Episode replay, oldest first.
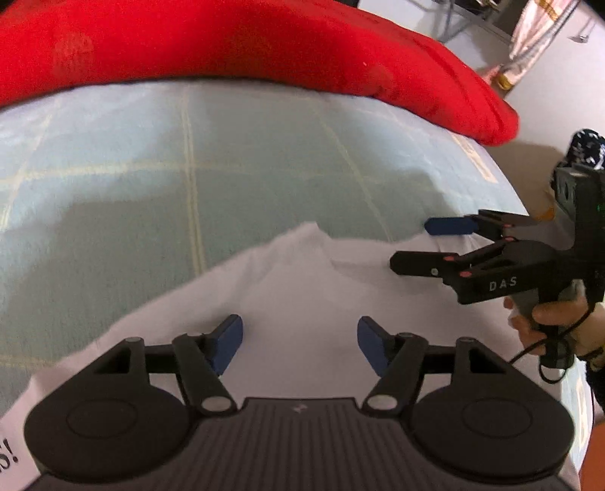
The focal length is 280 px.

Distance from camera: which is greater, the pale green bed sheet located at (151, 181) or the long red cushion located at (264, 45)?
The long red cushion
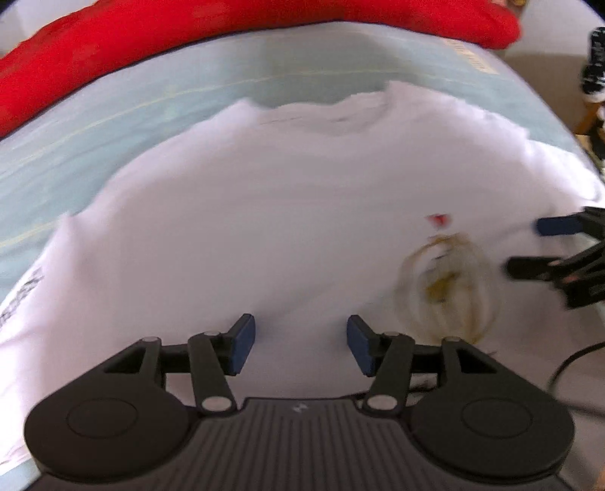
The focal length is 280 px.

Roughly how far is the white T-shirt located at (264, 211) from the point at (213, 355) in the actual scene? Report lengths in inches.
4.8 inches
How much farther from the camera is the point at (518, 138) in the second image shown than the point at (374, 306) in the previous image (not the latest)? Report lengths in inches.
2.8 inches
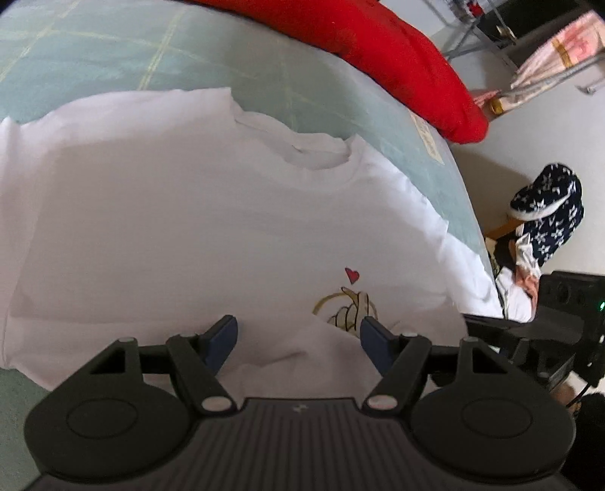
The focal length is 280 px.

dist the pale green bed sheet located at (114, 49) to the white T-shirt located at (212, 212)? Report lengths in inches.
8.4 inches
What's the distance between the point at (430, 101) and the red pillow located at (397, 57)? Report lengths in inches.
6.1 inches
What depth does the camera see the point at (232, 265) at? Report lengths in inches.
7.1 inches
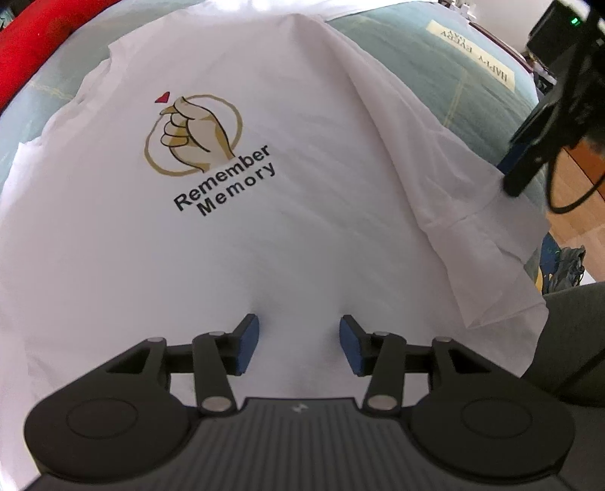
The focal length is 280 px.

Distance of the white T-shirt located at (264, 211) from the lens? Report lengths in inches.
7.2 inches
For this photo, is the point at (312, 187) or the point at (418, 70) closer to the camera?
The point at (312, 187)
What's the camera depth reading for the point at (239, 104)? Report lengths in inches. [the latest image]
8.1 inches
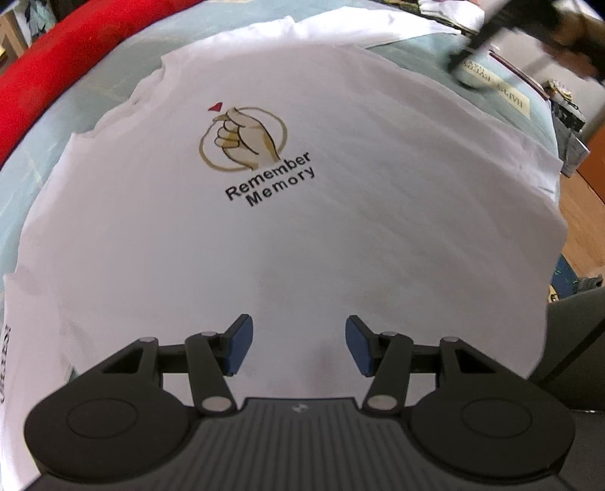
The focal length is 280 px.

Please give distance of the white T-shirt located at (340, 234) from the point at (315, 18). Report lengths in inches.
16.3 inches
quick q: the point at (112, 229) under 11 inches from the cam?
Yes
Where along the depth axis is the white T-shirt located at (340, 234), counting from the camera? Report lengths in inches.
8.1 inches
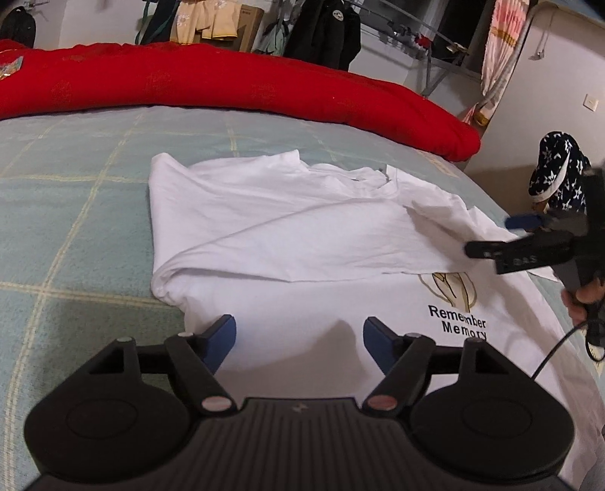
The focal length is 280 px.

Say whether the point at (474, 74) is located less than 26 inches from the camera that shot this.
No
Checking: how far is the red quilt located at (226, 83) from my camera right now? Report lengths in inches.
17.5 inches
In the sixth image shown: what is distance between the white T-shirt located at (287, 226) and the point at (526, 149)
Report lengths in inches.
73.2 inches
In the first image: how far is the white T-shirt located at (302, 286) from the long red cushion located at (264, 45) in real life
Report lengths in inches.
11.9 inches
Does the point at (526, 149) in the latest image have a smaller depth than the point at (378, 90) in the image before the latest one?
No
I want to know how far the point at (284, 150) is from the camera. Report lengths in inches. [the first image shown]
10.0 inches
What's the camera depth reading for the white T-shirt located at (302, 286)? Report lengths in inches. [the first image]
7.1 inches
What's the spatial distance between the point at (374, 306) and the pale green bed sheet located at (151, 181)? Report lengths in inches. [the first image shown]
7.3 inches
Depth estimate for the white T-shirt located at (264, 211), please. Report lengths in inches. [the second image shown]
7.6 inches
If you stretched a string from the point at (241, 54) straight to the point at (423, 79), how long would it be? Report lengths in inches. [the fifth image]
9.4 inches
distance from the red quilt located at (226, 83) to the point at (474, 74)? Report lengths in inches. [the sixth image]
84.8 inches
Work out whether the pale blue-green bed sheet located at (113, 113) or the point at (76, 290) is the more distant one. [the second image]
The pale blue-green bed sheet located at (113, 113)
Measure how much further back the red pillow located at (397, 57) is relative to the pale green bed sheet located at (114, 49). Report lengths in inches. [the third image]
10.9 inches
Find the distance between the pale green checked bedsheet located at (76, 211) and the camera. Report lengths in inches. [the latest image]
7.2 inches
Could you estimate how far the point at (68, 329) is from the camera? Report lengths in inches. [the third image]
4.3 inches
